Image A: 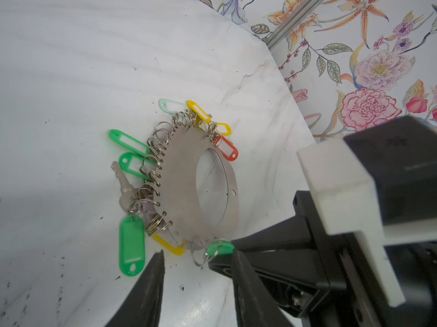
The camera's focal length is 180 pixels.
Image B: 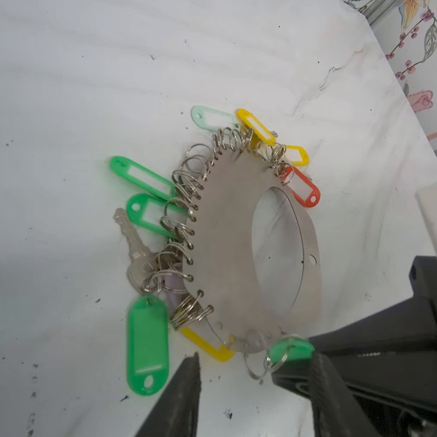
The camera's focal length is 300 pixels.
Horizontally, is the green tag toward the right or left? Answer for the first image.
left
